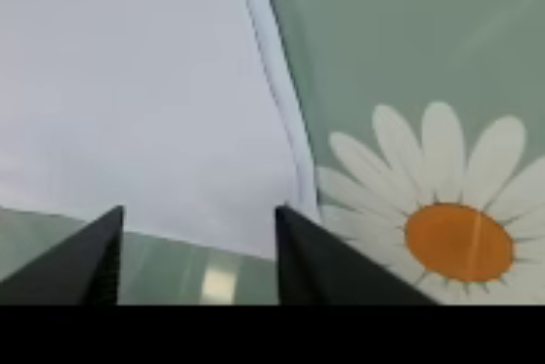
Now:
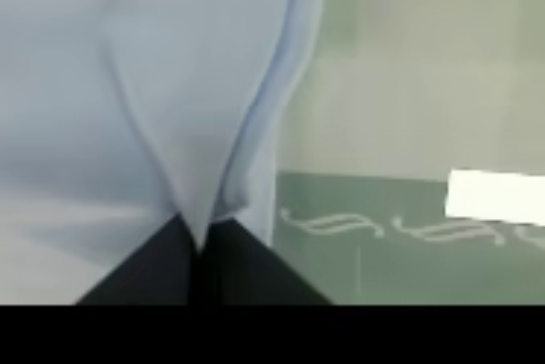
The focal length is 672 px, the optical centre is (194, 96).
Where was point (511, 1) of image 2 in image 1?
out of view
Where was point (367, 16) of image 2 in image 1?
out of view
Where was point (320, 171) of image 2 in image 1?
out of view
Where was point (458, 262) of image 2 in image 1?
out of view
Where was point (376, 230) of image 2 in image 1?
out of view
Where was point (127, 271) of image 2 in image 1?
on the gripper
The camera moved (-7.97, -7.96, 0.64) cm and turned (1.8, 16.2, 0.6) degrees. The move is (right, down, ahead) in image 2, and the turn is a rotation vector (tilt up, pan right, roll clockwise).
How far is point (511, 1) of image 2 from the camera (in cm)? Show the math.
Same point in image 1: out of view, so can't triangulate
Depth by eye ≈ 16.5 cm
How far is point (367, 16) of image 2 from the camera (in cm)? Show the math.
Same point in image 1: out of view, so can't triangulate
Depth by eye ≈ 17.6 cm
